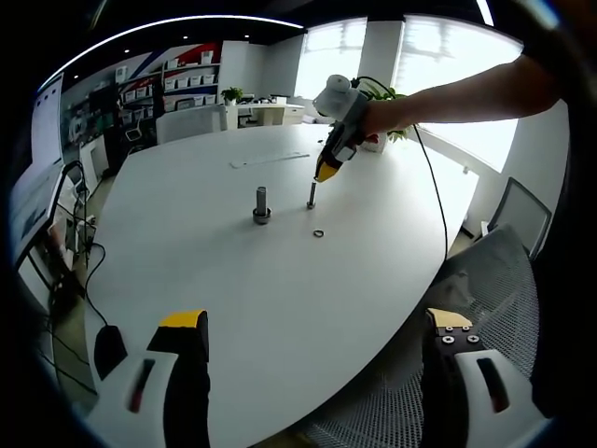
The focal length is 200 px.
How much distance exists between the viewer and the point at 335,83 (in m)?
0.244

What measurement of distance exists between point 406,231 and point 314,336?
0.315 m

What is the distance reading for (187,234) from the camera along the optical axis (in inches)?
12.36

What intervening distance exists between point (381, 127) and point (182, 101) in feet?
15.418

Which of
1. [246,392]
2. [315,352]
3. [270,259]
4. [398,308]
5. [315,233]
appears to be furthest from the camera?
[315,233]

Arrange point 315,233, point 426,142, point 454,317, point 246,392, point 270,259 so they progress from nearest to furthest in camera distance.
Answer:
point 454,317 → point 246,392 → point 270,259 → point 315,233 → point 426,142

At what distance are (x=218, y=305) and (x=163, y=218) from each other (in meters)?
0.252

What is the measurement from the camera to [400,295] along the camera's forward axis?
27.4cm

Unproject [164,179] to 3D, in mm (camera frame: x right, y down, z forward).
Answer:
(-440, -147, 469)

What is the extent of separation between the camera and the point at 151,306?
0.194m

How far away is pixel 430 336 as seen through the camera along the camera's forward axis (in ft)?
0.248

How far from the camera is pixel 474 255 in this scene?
0.290m

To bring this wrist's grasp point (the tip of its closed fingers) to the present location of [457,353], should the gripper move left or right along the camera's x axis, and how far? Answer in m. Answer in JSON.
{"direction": "right", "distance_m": 0.060}

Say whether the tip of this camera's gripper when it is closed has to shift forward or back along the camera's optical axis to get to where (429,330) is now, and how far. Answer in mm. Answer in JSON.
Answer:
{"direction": "back", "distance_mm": 35}

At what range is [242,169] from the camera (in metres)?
0.556

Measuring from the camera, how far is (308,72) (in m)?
3.215

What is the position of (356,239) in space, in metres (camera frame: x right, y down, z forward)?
(0.089, 0.021, 0.368)

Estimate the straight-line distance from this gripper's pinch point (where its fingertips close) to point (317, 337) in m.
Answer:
0.122

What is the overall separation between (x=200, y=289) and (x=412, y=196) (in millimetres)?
621

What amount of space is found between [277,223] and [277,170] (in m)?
0.264

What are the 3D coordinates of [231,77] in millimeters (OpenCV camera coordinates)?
(-1875, -3606, 3475)

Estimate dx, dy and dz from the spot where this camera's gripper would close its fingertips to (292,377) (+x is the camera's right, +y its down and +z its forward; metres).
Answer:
(-0.022, 0.103, 0.054)

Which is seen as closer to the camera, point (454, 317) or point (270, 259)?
point (454, 317)

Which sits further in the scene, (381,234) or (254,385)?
(381,234)

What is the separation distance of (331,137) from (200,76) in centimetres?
482.1

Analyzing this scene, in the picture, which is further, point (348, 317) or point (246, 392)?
point (348, 317)

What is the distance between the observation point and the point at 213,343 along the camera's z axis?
183 mm
